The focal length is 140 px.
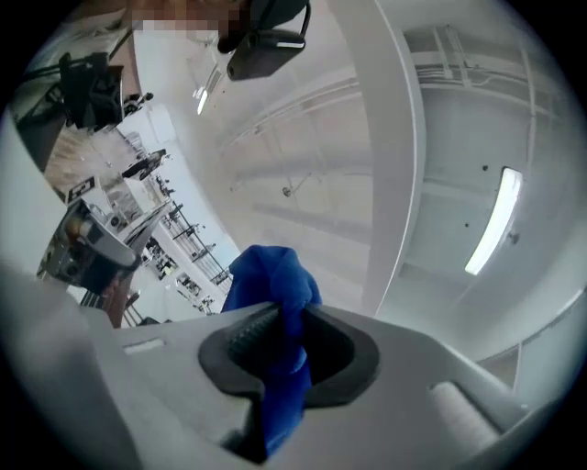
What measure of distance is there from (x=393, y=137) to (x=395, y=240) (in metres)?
0.58

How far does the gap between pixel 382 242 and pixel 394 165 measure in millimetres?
491

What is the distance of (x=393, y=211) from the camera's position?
0.67 meters

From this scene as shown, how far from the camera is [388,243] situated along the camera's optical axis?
0.80 m

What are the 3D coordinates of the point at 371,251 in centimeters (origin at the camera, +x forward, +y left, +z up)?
(94.0, -56.4, -13.7)

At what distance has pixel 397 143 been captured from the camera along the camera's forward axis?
1.543 feet

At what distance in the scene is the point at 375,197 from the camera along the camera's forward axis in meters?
0.70

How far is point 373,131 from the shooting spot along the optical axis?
0.51m

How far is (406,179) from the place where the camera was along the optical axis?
529 mm

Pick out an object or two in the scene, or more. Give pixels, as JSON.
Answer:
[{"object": "cloth", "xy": [285, 277]}]

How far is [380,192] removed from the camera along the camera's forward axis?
0.66 meters

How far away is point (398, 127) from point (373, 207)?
44.2 centimetres

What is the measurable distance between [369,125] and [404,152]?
205 millimetres

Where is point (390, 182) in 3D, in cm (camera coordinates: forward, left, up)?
(59.6, -48.5, 25.8)

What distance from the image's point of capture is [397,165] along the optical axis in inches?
20.70
